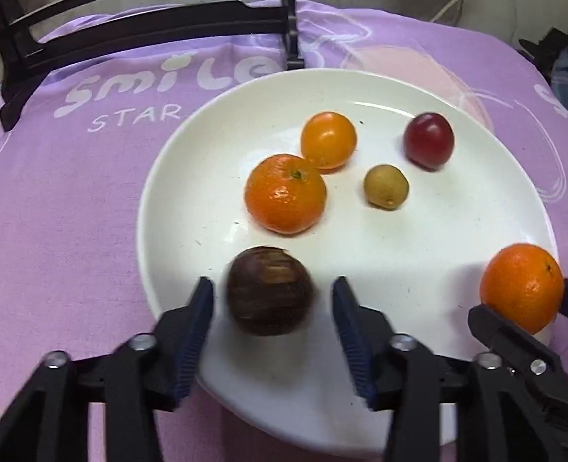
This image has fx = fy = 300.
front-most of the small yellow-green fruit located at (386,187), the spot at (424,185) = the small yellow-green fruit located at (386,187)
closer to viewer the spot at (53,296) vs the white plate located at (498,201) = the spot at (53,296)
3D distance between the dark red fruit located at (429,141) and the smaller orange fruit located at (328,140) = 7.2 centimeters
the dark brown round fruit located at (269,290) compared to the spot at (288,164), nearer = the dark brown round fruit located at (269,290)
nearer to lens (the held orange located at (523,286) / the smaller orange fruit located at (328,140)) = the held orange
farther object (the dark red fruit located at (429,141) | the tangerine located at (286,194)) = the dark red fruit
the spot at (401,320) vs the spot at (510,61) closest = the spot at (401,320)
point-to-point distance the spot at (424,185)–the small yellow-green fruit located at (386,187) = 4.9 centimeters
